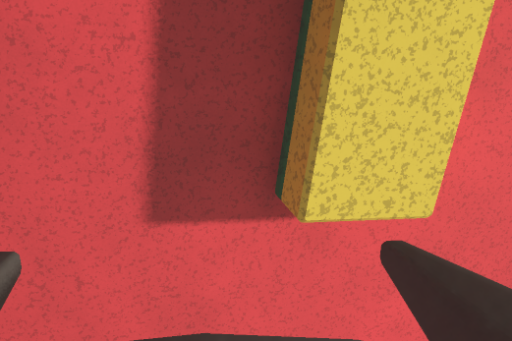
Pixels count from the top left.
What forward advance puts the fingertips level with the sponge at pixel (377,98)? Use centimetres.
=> 7 cm
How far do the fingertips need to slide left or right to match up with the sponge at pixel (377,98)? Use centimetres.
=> 6 cm to the right
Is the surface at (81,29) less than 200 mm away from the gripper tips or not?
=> Yes
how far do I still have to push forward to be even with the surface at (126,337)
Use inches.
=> 3 in
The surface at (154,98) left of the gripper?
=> Yes
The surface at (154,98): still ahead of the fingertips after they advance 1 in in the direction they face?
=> Yes
